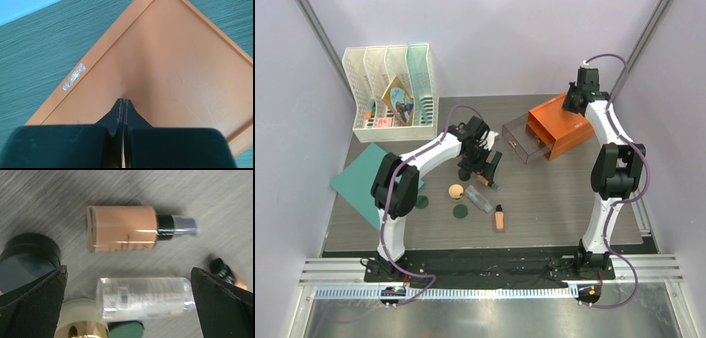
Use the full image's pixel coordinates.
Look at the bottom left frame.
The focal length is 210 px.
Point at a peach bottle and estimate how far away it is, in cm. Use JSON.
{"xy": [122, 228], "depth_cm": 15.4}
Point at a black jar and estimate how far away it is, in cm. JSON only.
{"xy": [23, 261], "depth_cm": 14.7}
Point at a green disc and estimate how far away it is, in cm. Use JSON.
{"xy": [125, 335], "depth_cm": 25.5}
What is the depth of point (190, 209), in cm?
20.0
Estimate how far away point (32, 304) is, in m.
0.096
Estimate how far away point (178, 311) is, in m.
0.207
